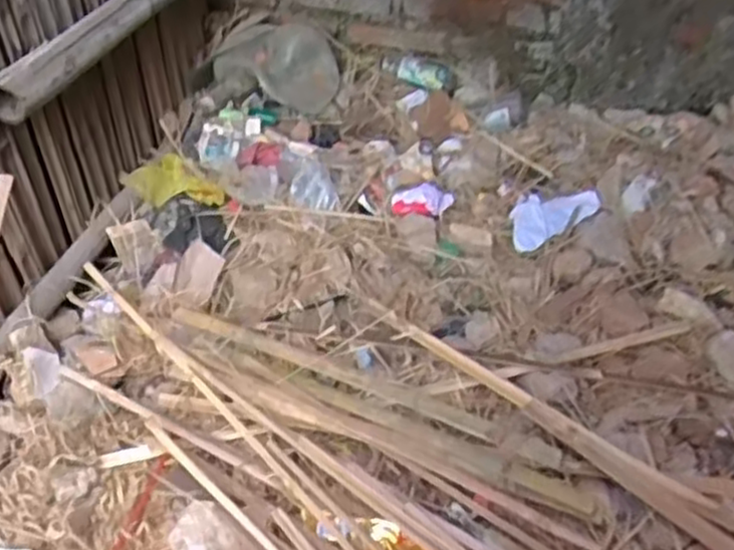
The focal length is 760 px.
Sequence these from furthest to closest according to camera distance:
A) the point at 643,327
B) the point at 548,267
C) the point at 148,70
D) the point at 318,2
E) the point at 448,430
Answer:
the point at 318,2, the point at 148,70, the point at 548,267, the point at 643,327, the point at 448,430

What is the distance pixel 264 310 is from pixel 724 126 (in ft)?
3.305

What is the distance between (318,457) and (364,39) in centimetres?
103.6

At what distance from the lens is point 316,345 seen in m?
1.065

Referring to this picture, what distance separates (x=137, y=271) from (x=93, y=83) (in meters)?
0.317

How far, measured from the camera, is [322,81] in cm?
157.6

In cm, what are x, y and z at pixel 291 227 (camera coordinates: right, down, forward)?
(-12.3, -7.8, 123.7)

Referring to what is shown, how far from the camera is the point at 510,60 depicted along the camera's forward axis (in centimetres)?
159.4

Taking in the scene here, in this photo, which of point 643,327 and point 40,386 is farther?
point 643,327

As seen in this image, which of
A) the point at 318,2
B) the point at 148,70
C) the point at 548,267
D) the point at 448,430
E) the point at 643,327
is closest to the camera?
the point at 448,430

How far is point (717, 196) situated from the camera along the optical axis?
4.334 ft

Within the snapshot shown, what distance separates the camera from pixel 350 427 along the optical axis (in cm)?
96.5

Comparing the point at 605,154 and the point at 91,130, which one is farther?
the point at 605,154

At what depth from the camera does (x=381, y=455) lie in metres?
0.948

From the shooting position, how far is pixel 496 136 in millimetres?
1474

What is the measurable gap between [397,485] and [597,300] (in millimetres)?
436

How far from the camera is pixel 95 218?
1.232 meters

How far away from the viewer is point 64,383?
39.56 inches

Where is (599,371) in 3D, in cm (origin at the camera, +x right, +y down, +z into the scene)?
(30.9, 12.9, 103.3)

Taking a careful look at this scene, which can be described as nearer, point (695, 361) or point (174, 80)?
point (695, 361)

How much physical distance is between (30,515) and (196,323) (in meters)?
0.341

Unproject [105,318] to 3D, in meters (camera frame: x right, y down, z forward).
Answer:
(-0.394, 0.066, 1.124)

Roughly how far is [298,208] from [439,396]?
1.489ft
